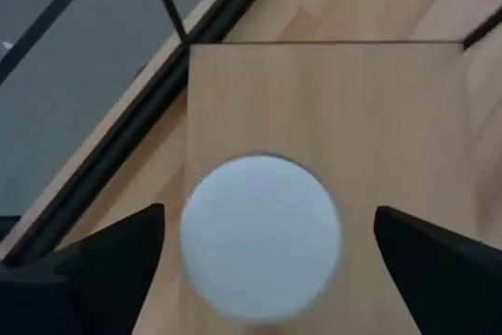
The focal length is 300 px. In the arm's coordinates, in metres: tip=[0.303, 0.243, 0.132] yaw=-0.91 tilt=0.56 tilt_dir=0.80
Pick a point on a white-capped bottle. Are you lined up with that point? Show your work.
White-capped bottle: at (260, 236)
Spot straight below the gripper: (276, 221)
Offset right in the image ≈ -0.005 m
Offset up in the image ≈ -0.005 m
Image right, in the arm's axes = (cos(yaw), sin(yaw)) = (cos(-0.91), sin(-0.91)) = (0.614, -0.790)
Image up, in the arm's axes = (-sin(yaw), cos(yaw)) = (0.790, 0.614)
Move = offset right × image right + offset up × image up = -0.005 × (0.614, -0.790) + (-0.005) × (0.790, 0.614) = (-0.007, 0.001) m
Goal = tip + move = (0.303, 0.243) + (-0.007, 0.001) = (0.296, 0.244) m
Length of the move = √((-0.007)² + 0.001²) = 0.007 m
Lined up (within 0.02 m)? 0.007 < 0.02, so yes
